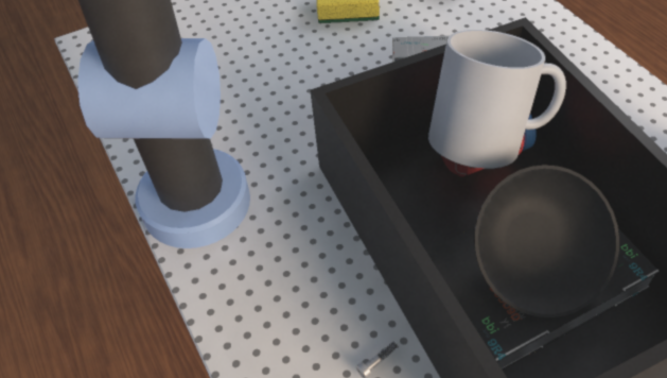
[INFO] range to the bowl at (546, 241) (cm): 60.8
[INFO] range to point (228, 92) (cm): 84.0
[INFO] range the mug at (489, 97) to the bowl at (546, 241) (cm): 14.9
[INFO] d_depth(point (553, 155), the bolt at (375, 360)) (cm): 14.7
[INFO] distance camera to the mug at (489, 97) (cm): 57.8
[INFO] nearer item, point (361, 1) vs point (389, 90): point (389, 90)
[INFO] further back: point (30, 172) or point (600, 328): point (30, 172)
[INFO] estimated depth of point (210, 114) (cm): 60.0
